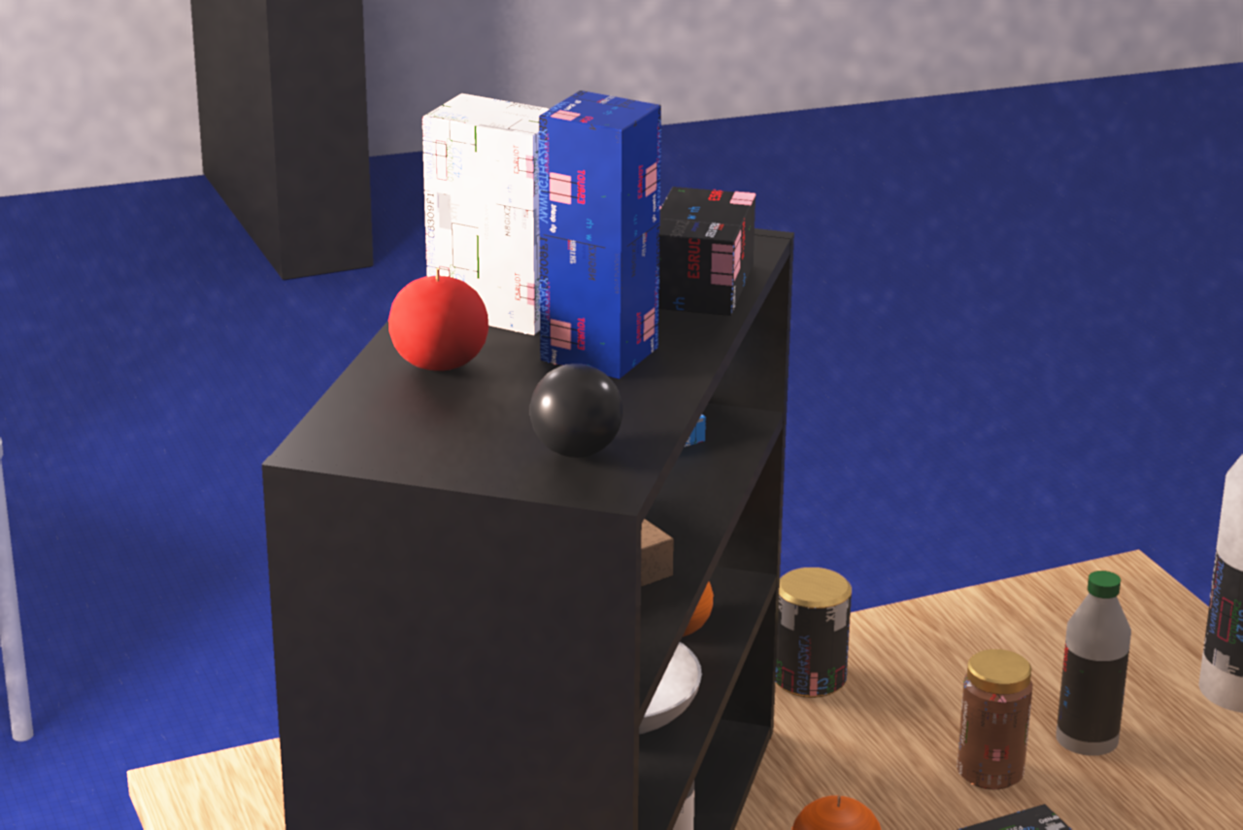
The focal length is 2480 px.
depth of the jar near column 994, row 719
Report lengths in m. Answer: 2.27
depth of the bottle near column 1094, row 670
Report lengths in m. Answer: 2.32
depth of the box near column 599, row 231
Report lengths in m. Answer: 1.85
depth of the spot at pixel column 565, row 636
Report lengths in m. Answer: 1.76
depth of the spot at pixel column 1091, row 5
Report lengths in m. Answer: 5.91
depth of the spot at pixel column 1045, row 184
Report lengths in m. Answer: 5.36
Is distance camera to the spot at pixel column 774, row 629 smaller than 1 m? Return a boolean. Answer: False
